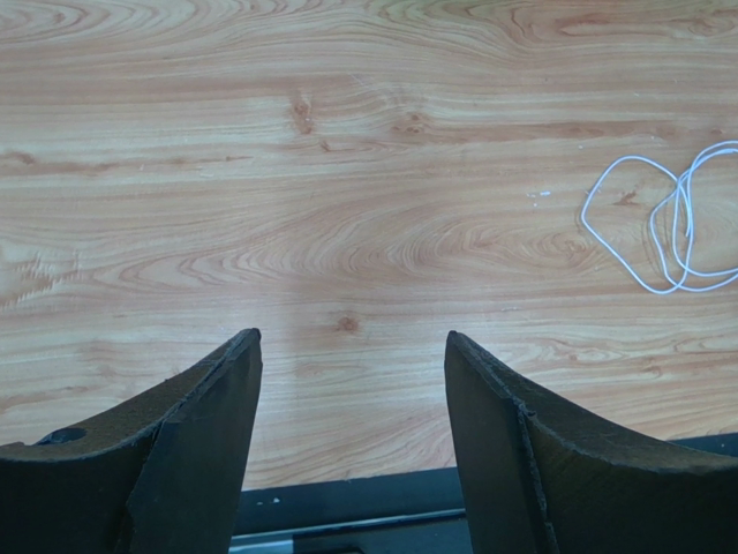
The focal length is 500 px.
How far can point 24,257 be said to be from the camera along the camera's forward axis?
0.357m

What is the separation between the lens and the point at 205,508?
92 millimetres

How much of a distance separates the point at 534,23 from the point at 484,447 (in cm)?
43.6

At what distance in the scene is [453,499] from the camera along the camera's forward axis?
388mm

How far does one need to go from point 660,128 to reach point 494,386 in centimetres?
44.0

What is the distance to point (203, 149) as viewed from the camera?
384 mm

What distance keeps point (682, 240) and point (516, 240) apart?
0.151 m

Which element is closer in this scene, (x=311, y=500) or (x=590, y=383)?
(x=311, y=500)

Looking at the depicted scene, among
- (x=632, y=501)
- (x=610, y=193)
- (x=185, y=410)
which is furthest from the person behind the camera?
(x=610, y=193)

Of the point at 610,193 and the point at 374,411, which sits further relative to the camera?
the point at 610,193

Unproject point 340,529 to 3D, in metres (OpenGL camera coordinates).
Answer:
(-0.022, -0.191, -0.372)

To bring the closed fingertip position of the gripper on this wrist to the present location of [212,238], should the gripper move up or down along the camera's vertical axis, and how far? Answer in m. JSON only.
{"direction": "up", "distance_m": 0.049}

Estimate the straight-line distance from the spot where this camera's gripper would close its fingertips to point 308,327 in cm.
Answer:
23.7

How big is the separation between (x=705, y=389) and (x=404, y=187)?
0.306 meters

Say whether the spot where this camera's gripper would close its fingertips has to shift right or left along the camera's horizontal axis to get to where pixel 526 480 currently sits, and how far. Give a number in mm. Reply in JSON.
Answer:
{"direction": "right", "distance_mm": 30}

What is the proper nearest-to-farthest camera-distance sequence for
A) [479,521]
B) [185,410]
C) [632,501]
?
[632,501], [185,410], [479,521]

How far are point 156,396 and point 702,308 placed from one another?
1.538 ft

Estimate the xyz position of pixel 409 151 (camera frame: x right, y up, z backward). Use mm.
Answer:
(33, 102, -407)

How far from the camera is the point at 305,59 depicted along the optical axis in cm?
40.3

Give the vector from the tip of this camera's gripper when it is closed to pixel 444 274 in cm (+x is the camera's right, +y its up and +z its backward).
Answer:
(6.5, 2.2, -25.1)

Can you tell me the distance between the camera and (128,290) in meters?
0.365

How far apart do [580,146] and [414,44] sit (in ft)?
0.543

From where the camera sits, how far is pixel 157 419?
3.12 inches

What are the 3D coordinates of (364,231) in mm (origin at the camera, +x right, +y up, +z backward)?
(-3, 36, -395)

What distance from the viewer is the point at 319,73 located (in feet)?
1.324

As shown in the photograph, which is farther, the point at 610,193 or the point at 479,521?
the point at 610,193

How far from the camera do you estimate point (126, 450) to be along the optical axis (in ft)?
0.206
